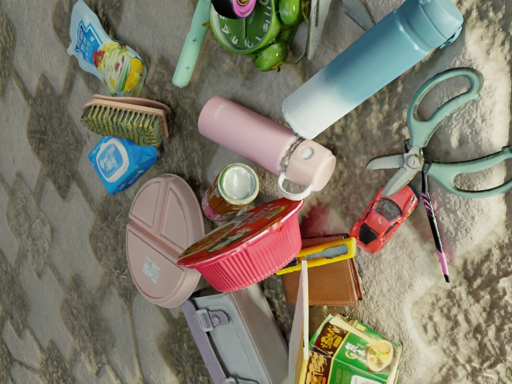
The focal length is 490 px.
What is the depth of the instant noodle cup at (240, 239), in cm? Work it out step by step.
Opposite edges: (187, 267), (303, 201)
True size across the line of sight: about 18.3 cm
Size in the image = sqrt((303 - 187)^2 + (267 - 201)^2) = 133 px
Distance = focal length * true size / size in the image = 490 * 18.3 / 133 = 67.4 cm
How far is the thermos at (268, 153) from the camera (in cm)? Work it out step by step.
Opposite edges: (198, 118), (328, 182)
True size across the line of sight: about 20.0 cm
Size in the image = sqrt((328 - 198)^2 + (182 - 118)^2) = 145 px
Distance = focal length * true size / size in the image = 490 * 20.0 / 145 = 67.6 cm
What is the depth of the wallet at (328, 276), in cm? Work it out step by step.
Opposite edges: (280, 275), (359, 275)
True size across the line of sight: about 11.4 cm
Size in the image = 359 - 280 = 79 px
Distance = focal length * true size / size in the image = 490 * 11.4 / 79 = 70.7 cm
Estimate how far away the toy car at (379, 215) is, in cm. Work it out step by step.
Opposite edges: (408, 185), (358, 246)
True size across the line of sight: about 10.0 cm
Size in the image = sqrt((408 - 358)^2 + (246 - 185)^2) = 79 px
Distance = focal length * true size / size in the image = 490 * 10.0 / 79 = 62.0 cm
